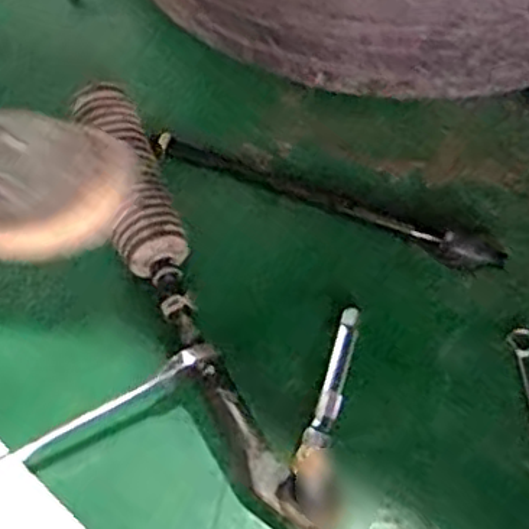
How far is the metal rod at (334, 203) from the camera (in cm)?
67.1
